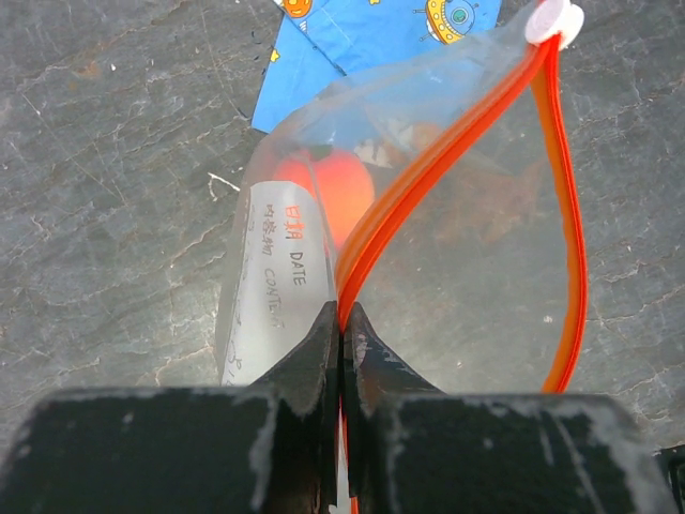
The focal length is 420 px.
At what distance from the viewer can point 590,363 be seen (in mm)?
403

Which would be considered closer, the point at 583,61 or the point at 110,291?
the point at 110,291

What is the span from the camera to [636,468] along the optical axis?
0.097 ft

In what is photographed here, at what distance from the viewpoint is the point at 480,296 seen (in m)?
0.392

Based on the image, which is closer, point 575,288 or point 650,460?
point 650,460

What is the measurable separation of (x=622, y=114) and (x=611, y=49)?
6.5 centimetres

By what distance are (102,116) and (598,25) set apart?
0.477 metres

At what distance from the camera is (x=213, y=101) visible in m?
0.366

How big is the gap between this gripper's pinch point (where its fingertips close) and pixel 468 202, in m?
0.277

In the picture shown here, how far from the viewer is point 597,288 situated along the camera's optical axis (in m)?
0.406

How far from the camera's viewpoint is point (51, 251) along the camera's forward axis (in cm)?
34.9

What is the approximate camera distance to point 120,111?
357 millimetres

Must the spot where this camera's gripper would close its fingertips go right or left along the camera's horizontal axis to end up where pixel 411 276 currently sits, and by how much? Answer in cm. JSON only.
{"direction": "right", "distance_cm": 6.0}

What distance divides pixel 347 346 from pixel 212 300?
286 mm

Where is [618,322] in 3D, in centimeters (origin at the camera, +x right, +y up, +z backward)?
(26.5, -6.6, -40.7)

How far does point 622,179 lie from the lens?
411mm

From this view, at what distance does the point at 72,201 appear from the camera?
35.2 cm

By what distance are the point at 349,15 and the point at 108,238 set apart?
290 millimetres

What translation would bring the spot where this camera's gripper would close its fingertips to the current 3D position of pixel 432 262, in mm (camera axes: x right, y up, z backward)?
(80, 13, -238)

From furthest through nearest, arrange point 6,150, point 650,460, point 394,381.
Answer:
1. point 6,150
2. point 394,381
3. point 650,460

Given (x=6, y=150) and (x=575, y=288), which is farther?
(x=575, y=288)

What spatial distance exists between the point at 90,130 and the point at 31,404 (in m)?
0.236

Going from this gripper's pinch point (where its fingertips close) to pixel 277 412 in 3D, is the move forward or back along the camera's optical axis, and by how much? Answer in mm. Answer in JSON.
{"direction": "back", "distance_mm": 114}

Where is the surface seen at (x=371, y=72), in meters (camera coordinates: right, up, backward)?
(0.021, 0.166, -0.375)

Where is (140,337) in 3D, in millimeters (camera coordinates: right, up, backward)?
(-179, -70, -356)

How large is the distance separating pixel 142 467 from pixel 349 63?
1.288ft

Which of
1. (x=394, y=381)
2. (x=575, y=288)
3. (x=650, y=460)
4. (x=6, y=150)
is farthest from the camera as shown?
(x=575, y=288)
